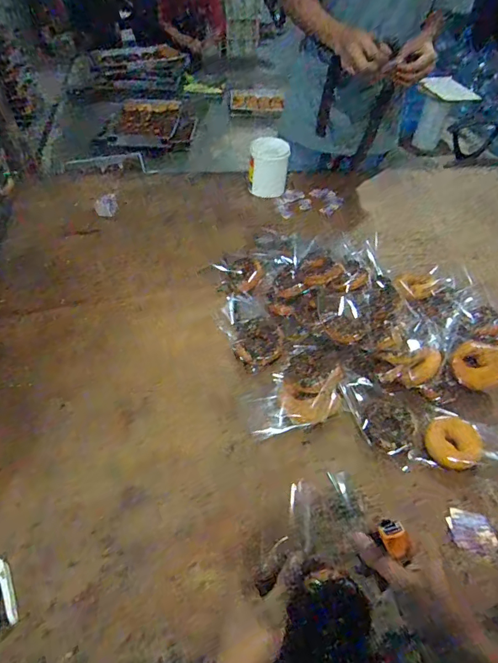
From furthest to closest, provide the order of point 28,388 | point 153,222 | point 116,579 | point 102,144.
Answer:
point 102,144 > point 153,222 > point 28,388 > point 116,579

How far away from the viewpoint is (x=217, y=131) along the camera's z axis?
1.401 metres

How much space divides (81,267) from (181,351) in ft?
1.322

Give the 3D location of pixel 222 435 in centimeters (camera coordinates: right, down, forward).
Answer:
(-4.4, 17.4, 72.5)

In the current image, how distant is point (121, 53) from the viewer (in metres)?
1.377

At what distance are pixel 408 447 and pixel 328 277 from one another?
0.327 m

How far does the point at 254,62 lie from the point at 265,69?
6.3 cm

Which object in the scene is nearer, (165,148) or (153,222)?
(153,222)

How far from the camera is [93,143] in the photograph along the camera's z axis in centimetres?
138.2

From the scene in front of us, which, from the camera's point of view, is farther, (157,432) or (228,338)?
(228,338)

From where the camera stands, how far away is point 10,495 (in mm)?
673

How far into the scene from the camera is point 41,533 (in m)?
0.629

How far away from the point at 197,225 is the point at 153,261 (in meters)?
0.185

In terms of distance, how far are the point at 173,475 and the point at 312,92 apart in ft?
3.817

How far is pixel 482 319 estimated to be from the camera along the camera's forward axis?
3.110ft

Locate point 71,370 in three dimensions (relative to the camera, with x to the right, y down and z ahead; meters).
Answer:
(-0.341, 0.075, 0.834)

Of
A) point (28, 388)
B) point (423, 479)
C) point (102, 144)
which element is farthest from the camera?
point (102, 144)

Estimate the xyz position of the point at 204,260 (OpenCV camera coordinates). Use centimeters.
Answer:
(-10.8, -17.3, 105.3)

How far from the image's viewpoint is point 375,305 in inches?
32.06

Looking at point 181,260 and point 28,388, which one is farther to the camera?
point 181,260

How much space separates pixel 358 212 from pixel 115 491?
0.936 meters

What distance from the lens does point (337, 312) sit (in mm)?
795

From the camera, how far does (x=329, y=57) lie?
4.023ft
